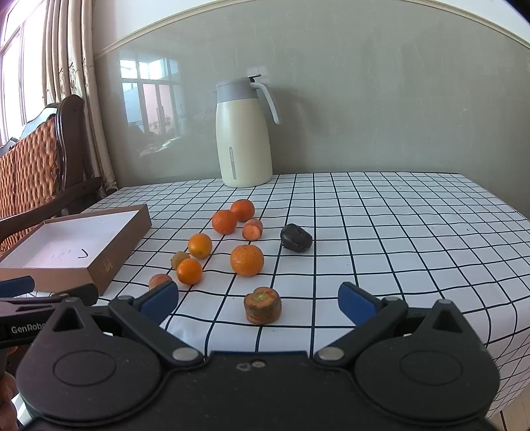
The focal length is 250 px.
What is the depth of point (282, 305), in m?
0.240
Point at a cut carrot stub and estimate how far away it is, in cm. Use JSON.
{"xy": [252, 229], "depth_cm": 36.0}
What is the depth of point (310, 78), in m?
0.582
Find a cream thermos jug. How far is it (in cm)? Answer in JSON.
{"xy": [243, 147], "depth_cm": 56.5}
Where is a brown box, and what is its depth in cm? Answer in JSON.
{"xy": [50, 255], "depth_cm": 38.0}
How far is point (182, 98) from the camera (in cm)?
67.0
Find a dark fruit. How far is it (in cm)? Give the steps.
Location: (295, 238)
Edges: (280, 231), (310, 245)
Size in pixels = √((310 - 280)² + (245 - 231)²) = 33 px
Actual size ≈ 4.3 cm
Depth = focal length · actual size / size in pixels = 250 · 4.3 / 33 = 32.6 cm
